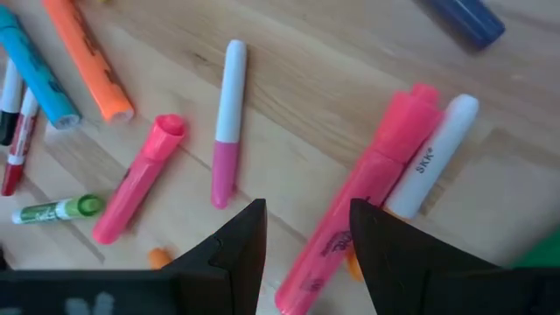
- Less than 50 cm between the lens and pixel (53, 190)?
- yes
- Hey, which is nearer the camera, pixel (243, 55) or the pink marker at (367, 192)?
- the pink marker at (367, 192)
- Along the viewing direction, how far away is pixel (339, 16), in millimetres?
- 121 mm
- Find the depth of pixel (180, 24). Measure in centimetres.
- 16.0 cm
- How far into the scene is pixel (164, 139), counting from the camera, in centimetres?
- 16.2 cm
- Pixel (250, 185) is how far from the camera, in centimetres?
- 15.7 cm
